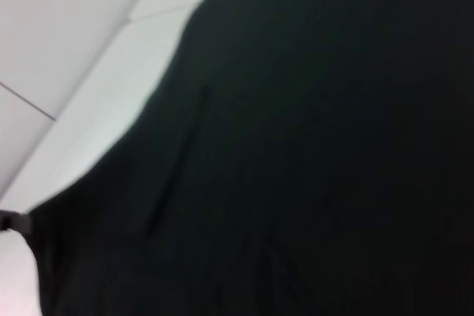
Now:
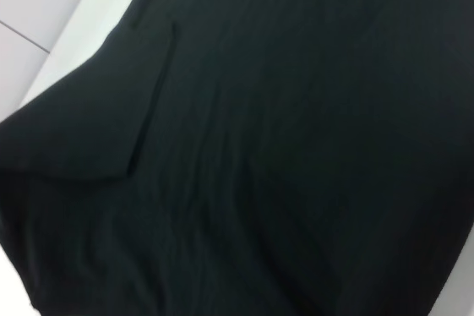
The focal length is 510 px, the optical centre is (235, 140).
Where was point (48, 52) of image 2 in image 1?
[54, 120]
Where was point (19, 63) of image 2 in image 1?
[23, 130]
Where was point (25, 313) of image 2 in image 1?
out of view
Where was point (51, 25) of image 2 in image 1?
[60, 93]
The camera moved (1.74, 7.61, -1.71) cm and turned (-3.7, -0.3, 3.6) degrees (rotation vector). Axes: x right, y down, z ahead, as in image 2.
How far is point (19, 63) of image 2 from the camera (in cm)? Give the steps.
Match in image 1: (23, 130)
Lens distortion: small
Corrected for the turn = (23, 130) rotated by (3.7, 0.3, -3.6) degrees = (24, 110)
Shift in y = 110 - 63 = 47 px
Pixels from centre = 110 - 140 = -30 px
Depth = (focal length · move down - pixels from centre · move ahead) / shift = (510 · 7.61 - (-30) · (-1.71)) / 47 = (3881.1 - 51.3) / 47 = 3829.8 / 47 = 81.5 cm
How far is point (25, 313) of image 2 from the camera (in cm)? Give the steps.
Match in image 1: out of view, so can't triangulate
Depth by eye ≈ 46.7 cm
